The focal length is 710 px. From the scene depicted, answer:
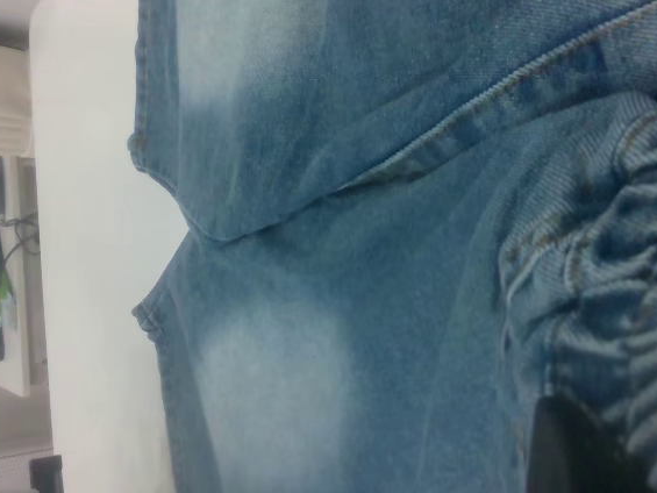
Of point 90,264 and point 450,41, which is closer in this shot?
point 450,41

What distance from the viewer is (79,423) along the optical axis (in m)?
0.752

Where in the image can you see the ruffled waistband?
(650, 356)

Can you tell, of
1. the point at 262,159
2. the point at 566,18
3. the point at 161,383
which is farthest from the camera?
the point at 161,383

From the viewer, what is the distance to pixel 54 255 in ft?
2.654

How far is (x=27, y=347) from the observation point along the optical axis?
5.257ft

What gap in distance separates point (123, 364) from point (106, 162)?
0.178 meters

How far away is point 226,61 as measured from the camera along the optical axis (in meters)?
0.375

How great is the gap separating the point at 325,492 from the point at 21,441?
2994 millimetres

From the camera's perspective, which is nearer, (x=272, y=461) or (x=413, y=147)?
(x=413, y=147)

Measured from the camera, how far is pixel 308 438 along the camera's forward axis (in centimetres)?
37.9

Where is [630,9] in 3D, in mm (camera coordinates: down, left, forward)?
(-67, -86, 203)

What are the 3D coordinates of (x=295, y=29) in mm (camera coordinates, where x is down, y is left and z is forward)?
(-99, 15, 327)

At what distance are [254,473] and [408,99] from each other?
254 millimetres

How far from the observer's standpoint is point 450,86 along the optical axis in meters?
0.259

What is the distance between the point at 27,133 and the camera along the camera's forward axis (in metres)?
0.996

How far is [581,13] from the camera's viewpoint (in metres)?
0.215

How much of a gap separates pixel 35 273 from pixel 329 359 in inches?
55.95
